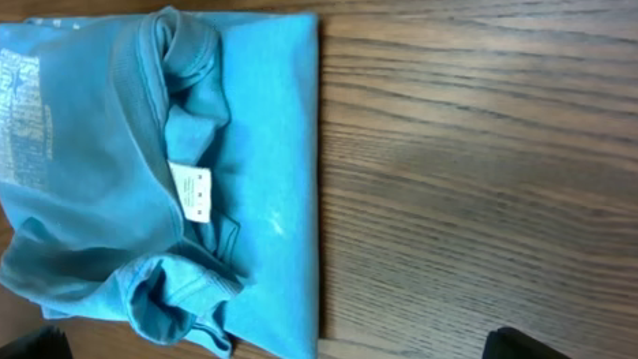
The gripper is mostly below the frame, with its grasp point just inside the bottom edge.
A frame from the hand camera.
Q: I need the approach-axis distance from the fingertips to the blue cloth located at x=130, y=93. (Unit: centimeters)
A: 13.5 centimeters
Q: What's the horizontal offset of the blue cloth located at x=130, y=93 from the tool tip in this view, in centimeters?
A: Left by 6.9 centimeters
